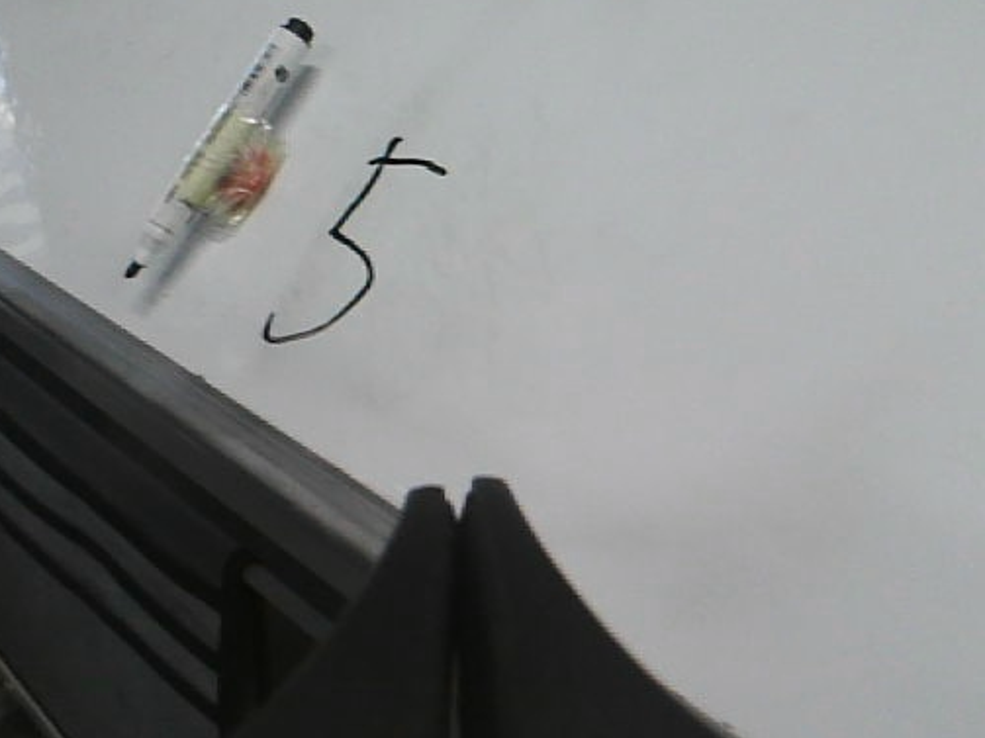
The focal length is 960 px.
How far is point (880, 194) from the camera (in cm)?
28.4
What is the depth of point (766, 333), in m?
0.284
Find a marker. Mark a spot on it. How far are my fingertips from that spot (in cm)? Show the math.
Where the fingertips would meet: at (469, 556), depth ~ 11.7 cm
Marker: at (275, 67), depth ~ 41.5 cm
Forward = object depth - fingertip depth = 41.5 - 11.7 = 29.8 cm
Right of the fingertips ~ -8.2 cm
Down from the fingertips ~ -13.1 cm
Total distance = sqrt(forward**2 + right**2 + down**2) = sqrt(29.8**2 + (-8.2)**2 + (-13.1)**2) = 33.6 cm
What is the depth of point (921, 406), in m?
0.256
